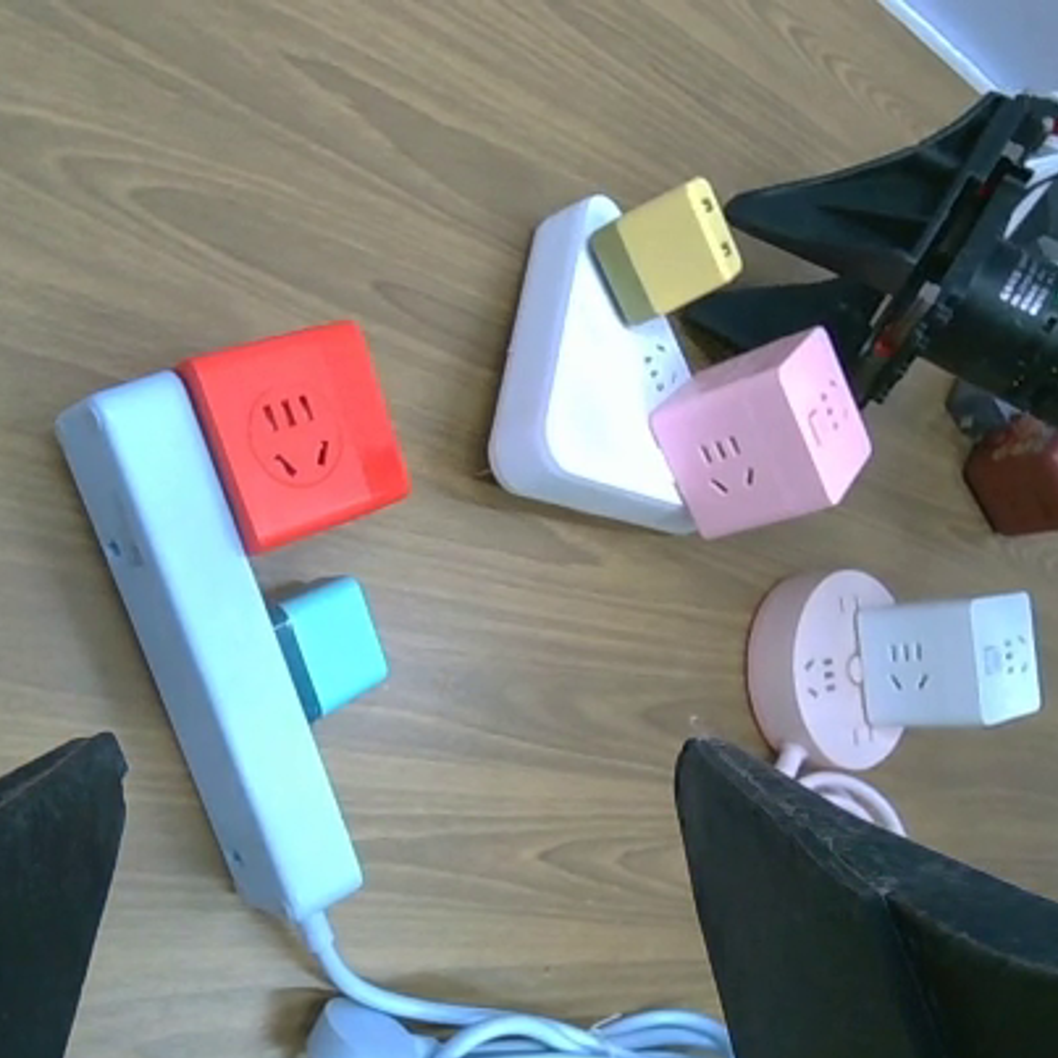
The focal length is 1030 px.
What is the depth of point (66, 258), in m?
0.329
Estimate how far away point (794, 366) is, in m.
0.390
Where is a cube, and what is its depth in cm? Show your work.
Position in the image: (670, 250)
Edge pixels: (608, 282), (725, 223)
Size in the image = √((725 - 608)² + (282 - 223)²) = 131 px
Actual size ≈ 4.8 cm
Distance from the camera = focal length × actual size / size in the image = 1030 × 4.8 / 131 = 37.7 cm
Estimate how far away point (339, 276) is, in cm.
38.7
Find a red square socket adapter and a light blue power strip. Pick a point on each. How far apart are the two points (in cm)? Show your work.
Red square socket adapter: pixel (290, 405), depth ≈ 30.3 cm
Light blue power strip: pixel (132, 439), depth ≈ 28.4 cm
Difference across the image ≈ 4.3 cm
Depth difference = 30.3 - 28.4 = 1.9 cm
Total distance = √(difference across the image² + depth difference²) = √(4.3² + 1.9²) = 4.7 cm
